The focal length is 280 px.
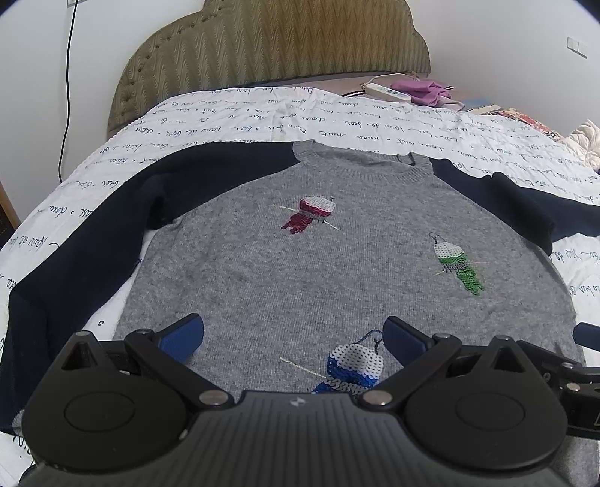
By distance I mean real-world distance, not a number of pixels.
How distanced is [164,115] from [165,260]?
48.7cm

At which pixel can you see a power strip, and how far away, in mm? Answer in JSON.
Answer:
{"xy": [388, 92], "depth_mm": 848}

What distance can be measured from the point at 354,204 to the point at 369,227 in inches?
1.65

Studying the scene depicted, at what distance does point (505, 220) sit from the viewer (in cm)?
28.4

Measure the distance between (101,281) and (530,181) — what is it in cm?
65.5

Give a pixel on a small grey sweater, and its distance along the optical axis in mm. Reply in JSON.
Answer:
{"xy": [285, 259], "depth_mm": 232}

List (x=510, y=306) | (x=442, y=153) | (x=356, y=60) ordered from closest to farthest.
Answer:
(x=510, y=306) < (x=442, y=153) < (x=356, y=60)

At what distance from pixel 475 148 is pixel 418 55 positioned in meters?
1.648

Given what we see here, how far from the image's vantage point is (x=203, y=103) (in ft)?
1.927

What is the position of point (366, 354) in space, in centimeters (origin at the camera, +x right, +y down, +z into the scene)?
(4.6, 6.7, 17.1)

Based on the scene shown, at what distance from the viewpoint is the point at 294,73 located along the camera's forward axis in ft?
3.347

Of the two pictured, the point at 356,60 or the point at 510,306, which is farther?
the point at 356,60

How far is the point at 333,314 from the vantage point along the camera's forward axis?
0.636ft

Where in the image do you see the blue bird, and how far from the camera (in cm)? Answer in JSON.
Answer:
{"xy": [353, 367], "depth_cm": 16.5}

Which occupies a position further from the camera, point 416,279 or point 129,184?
point 129,184

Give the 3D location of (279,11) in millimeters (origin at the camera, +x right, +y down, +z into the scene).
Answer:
(-67, -932, 783)

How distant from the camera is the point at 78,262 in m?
0.206

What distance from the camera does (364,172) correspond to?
13.57 inches

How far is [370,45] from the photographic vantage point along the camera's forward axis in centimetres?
117.9

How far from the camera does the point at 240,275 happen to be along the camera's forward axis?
0.215 m

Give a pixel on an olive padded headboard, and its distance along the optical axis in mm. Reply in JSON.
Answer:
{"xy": [278, 41], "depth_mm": 875}
